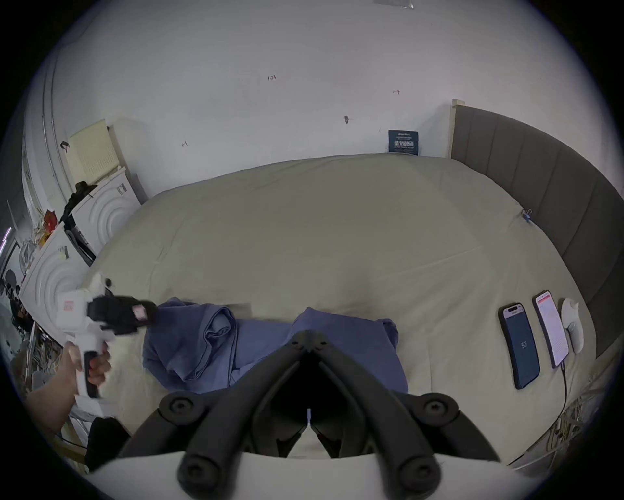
lens-to-pixel (x=182, y=165) distance (cm) = 95
3D dist pixel (x=373, y=147) to pixel (x=182, y=165) (cm) = 120
pixel (x=373, y=147) observed depth (cm) = 86
distance between pixel (x=426, y=362) and pixel (x=256, y=284) (cm) = 30
which nearer pixel (x=394, y=234) vs pixel (x=457, y=150) = pixel (x=394, y=234)
real distance pixel (x=211, y=181) to pixel (x=457, y=150) (cm) = 134
pixel (x=256, y=284) range from camera (cm) = 32
depth to pixel (x=211, y=181) (cm) = 91
